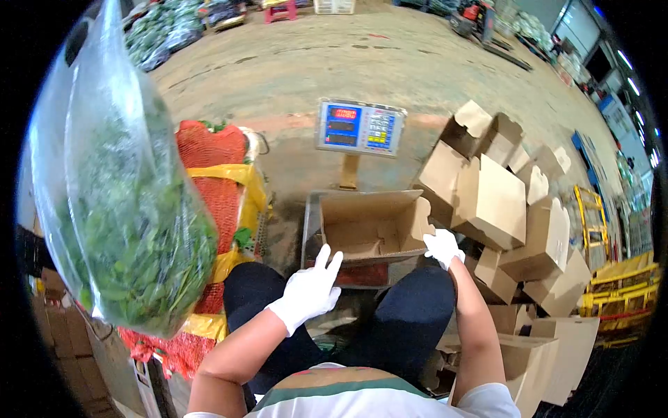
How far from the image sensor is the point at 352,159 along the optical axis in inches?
28.87

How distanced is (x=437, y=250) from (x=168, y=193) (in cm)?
51.9

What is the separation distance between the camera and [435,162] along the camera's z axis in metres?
0.74

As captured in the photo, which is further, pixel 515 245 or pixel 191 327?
pixel 515 245

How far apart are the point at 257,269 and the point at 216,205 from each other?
156 mm

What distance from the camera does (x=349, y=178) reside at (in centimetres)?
77.5

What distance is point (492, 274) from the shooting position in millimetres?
622

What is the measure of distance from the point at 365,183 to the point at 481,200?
442mm

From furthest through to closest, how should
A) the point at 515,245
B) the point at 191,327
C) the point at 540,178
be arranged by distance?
the point at 540,178 → the point at 515,245 → the point at 191,327

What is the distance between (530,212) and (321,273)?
80.4cm

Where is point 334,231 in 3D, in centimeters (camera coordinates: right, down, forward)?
(-2.1, 5.6, 68.7)

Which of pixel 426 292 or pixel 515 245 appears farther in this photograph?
pixel 515 245

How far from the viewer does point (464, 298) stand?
33.1 centimetres

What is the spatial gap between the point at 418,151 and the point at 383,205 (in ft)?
1.52

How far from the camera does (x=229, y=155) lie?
1.409 feet

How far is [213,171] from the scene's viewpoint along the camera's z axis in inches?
16.06

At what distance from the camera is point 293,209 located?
31.72 inches

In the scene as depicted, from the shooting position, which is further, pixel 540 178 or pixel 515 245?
pixel 540 178

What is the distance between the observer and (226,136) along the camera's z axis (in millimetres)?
431

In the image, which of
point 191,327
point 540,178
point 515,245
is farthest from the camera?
point 540,178

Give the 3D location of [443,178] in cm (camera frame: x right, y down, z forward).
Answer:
(38.0, -13.0, 71.7)

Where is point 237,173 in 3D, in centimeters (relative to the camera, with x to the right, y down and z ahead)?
(-23.4, -9.1, 44.0)

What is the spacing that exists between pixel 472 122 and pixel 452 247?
0.59m
